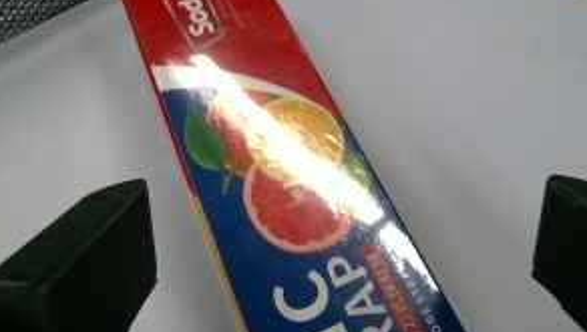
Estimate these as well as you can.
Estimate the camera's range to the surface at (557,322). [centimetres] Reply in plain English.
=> It's roughly 16.5 centimeters from the lens.
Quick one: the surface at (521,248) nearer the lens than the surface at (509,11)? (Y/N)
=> Y
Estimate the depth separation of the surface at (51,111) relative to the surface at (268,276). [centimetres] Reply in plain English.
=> That's about 8.1 centimeters.
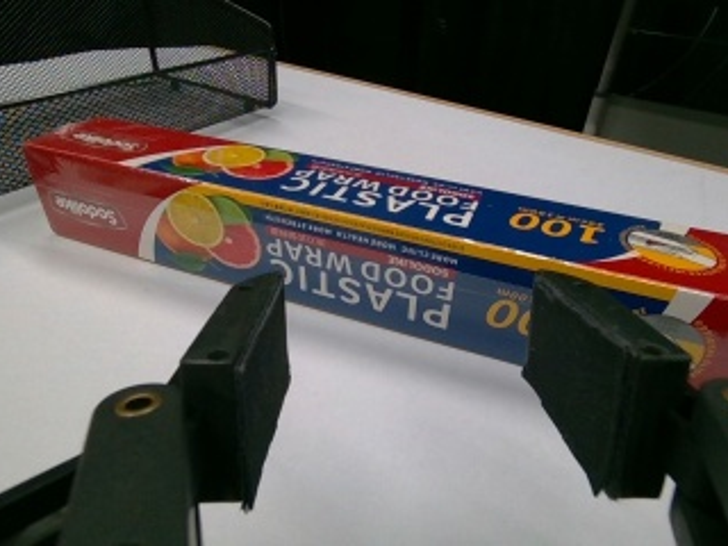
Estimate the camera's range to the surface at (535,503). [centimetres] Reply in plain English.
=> It's roughly 16.9 centimeters from the lens.
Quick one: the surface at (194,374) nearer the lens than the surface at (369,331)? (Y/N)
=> Y
